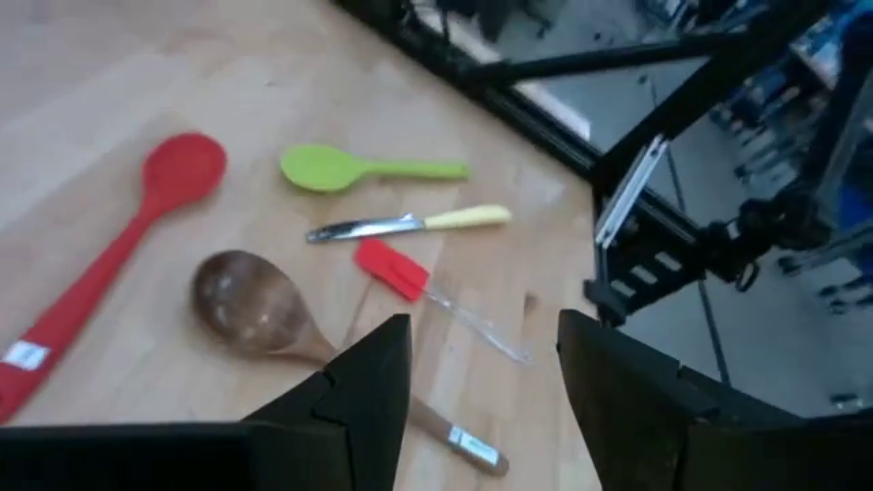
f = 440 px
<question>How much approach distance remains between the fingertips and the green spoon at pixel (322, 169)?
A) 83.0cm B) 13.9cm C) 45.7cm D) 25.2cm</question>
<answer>D</answer>
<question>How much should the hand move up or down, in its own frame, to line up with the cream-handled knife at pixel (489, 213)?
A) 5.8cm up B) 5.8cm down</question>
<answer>B</answer>
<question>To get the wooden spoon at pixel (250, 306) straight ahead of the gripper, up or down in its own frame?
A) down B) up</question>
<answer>A</answer>
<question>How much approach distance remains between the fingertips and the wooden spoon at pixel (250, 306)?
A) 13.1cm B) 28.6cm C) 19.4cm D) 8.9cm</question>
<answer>A</answer>
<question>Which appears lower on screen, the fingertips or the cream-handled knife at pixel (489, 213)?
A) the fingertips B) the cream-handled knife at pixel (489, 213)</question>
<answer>A</answer>
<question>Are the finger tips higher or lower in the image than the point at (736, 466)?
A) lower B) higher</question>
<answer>B</answer>
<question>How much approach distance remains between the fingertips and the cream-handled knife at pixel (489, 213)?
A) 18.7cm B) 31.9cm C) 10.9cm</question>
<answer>B</answer>
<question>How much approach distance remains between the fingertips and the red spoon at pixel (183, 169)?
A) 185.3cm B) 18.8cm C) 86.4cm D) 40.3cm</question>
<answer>B</answer>
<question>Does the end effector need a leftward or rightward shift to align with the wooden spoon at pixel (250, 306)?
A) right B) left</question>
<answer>B</answer>
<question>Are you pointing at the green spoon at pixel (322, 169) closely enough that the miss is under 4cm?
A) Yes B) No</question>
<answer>B</answer>
